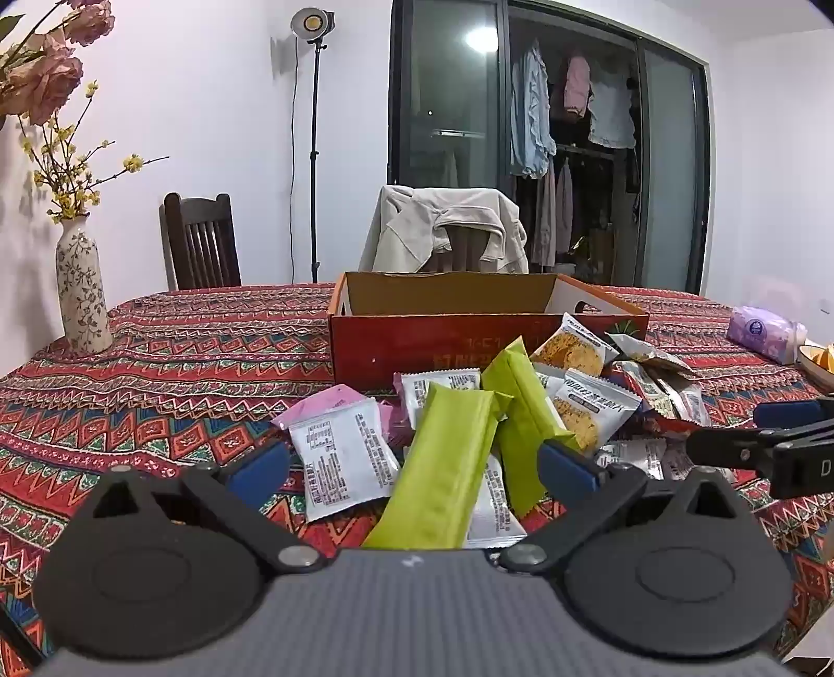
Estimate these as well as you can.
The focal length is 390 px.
Which half, top or bottom, does the vase at pixel x=85, y=323 occupy after the frame is given a three-quarter turn anticlockwise?
Answer:
top
Would the NumPy slice img[:, :img.shape[1] // 2] include the purple tissue pack at pixel x=745, y=321?
Answer:
no
If a waterline drawn on the image rose steadily from its bottom edge, which of the vase at pixel x=85, y=323 or the long lime-green foil snack bar at pixel x=427, y=513 would it reach last?
Answer:
the vase
For which would a laser rangefinder at the camera measure a longer light flight time: the white snack packet at pixel x=348, y=461 or the vase at pixel x=85, y=323?
Answer:
the vase
From the camera's view, a person staring at the purple tissue pack at pixel x=745, y=321 hears 'look at the long lime-green foil snack bar at pixel x=427, y=513'. Which way do they turn, left or right?
Answer:
left
Discarding the one that sits lower in the picture, which of the vase at pixel x=85, y=323 or the long lime-green foil snack bar at pixel x=427, y=513 is kept?
Answer:
the vase
